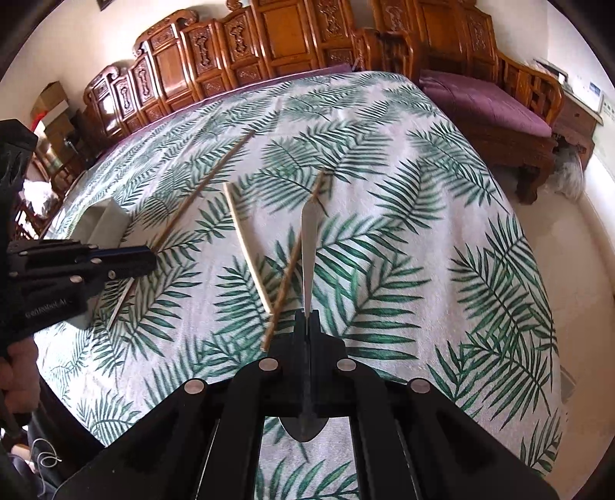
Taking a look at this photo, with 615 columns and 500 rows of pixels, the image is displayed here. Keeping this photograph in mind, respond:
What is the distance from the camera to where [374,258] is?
0.627 feet

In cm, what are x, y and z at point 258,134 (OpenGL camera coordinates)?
(-8.0, 21.1, -35.3)

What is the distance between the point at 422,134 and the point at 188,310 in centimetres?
37.0

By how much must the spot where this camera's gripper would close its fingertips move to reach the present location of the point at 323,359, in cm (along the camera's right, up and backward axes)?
(0.5, -0.1, 4.5)

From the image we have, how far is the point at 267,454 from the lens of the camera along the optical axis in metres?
0.124

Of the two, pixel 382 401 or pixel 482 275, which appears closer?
pixel 382 401

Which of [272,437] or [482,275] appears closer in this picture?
[272,437]

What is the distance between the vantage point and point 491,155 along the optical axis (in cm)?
59.6

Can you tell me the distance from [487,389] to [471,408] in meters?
0.019

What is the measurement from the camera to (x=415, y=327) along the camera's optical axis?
156 millimetres

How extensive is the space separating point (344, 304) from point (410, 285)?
0.055 meters

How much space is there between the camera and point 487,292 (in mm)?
153

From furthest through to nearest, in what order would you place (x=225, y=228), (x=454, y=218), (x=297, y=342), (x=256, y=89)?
(x=256, y=89) > (x=225, y=228) > (x=454, y=218) > (x=297, y=342)

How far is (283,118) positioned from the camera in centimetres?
37.1

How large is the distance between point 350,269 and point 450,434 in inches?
5.94

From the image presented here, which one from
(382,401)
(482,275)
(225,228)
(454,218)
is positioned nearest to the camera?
(382,401)

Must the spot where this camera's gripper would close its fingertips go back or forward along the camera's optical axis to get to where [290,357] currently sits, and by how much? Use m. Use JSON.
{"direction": "back", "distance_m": 0.043}

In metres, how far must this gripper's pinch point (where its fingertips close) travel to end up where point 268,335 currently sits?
0.057

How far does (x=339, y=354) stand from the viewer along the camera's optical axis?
0.089 meters

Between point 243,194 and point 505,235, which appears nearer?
point 505,235

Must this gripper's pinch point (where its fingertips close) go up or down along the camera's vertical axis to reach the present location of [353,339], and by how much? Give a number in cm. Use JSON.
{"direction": "down", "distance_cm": 2.1}

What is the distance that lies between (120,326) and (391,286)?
0.290 metres

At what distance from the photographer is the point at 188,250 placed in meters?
0.240

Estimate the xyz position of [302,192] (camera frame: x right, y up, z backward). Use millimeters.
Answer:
(-4, 73, -251)

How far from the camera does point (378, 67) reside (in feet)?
1.648

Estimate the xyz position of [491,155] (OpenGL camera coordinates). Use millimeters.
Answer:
(665, 374, -598)

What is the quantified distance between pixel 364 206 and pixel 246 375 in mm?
193
